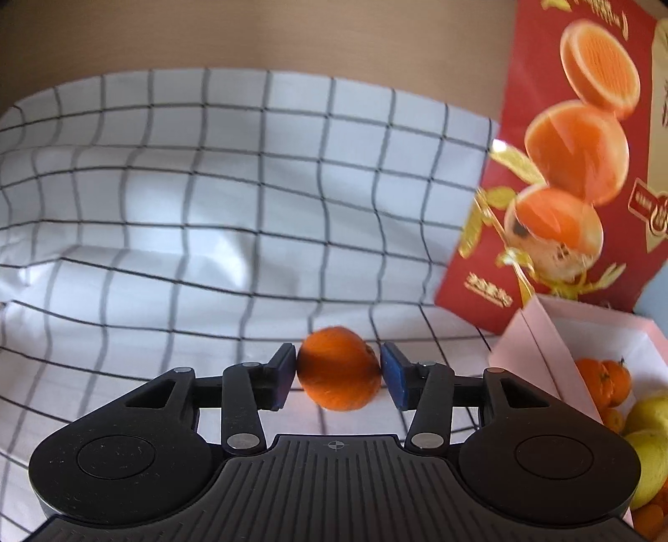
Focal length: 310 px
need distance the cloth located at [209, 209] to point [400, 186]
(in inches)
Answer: 6.1 in.
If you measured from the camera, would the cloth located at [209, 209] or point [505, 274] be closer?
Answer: The cloth located at [209, 209].
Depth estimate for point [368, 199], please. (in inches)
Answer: 10.0 in.
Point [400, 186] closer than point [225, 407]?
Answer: Nope.
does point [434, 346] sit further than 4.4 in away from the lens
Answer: Yep.
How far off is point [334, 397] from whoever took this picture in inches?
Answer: 5.0 in.
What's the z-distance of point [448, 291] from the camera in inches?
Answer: 9.9 in.
